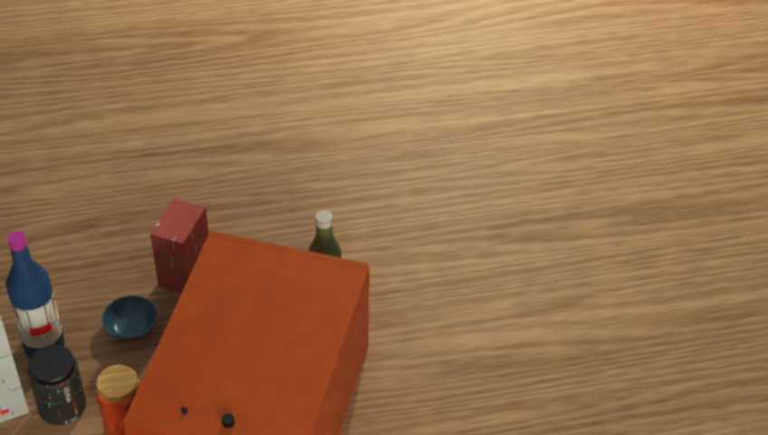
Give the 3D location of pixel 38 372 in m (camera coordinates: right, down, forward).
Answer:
(-0.590, 0.265, 2.519)

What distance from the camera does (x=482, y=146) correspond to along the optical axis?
10.115ft

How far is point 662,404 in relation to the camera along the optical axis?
8.712 ft

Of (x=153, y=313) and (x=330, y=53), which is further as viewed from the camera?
(x=330, y=53)

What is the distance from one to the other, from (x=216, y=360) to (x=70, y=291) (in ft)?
1.677

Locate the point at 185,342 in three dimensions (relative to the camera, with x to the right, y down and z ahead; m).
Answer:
(-0.330, 0.207, 2.448)

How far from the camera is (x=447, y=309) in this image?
2.793 meters

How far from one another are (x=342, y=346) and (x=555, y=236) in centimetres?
63.9

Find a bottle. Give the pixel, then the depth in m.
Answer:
[32, 299], 2.568 m

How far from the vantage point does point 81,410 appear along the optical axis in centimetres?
260.6

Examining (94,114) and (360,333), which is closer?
(360,333)

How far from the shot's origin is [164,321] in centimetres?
276.5

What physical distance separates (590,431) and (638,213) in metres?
0.542

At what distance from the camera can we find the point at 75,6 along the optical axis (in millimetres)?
3361

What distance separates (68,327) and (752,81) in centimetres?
155.7

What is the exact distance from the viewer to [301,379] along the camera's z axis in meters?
2.401

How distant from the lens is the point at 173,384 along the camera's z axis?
2.390 metres

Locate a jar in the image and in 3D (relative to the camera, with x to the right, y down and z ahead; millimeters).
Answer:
(56, 385), at (-559, 287, 2521)

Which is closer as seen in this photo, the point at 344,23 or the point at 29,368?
the point at 29,368
